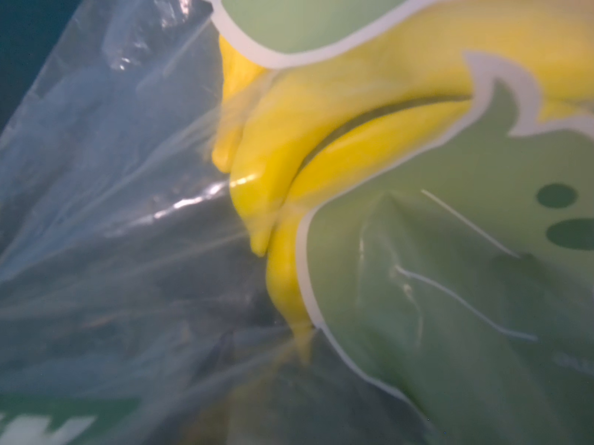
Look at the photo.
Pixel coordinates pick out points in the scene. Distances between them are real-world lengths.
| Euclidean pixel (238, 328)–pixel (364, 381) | 0.053 meters |
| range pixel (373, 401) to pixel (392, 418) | 0.005 meters |
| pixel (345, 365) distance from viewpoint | 0.085 meters |
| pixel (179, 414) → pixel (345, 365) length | 0.055 meters |
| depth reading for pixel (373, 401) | 0.067 meters |
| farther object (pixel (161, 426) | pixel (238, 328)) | Pixel (238, 328) |
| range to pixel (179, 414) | 0.077 meters |
